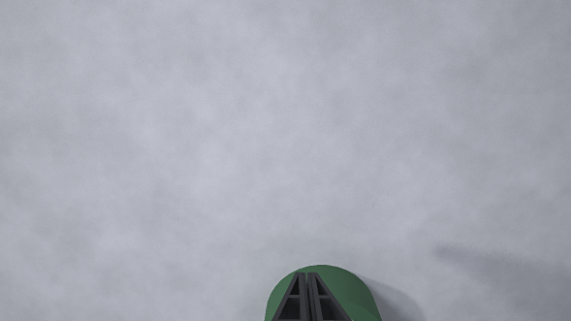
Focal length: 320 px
**Quick one: depth of the surface at 376,185?
a. 26.4 centimeters b. 37.3 centimeters**
a

**Estimate how far from the lens the surface at 544,283 is.
a. 27.5 centimeters b. 57.9 centimeters c. 256.2 centimeters d. 121.8 centimeters**
a

**need distance the surface at 559,59 to the surface at 544,283
a. 40.8 centimeters b. 19.0 centimeters c. 8.9 centimeters d. 4.2 centimeters**
b

**Which sits in front relative to the camera, the surface at 74,94 or the surface at 18,304?
a. the surface at 18,304 b. the surface at 74,94**
b

**What distance is the surface at 177,184 from the camera at?
a. 14.2 centimeters b. 27.0 centimeters**
b

